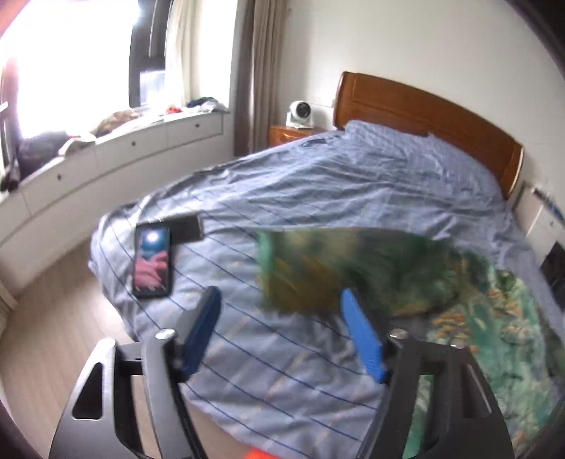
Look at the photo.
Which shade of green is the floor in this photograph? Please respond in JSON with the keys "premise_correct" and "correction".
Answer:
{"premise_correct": false, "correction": "The floor is not green; it is a beige-brown colour."}
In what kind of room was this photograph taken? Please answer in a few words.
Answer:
A bedroom.
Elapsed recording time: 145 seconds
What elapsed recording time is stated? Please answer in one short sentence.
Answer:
The stated elapsed recording time is 145 seconds.
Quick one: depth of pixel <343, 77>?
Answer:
57.4 inches
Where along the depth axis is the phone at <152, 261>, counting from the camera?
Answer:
14.1 inches
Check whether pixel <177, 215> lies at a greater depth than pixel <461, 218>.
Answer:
No
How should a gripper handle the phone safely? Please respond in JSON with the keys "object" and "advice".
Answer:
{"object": "phone", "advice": "Grip it gently by its side edges, avoid pressing on the screen, and keep it level while lifting."}
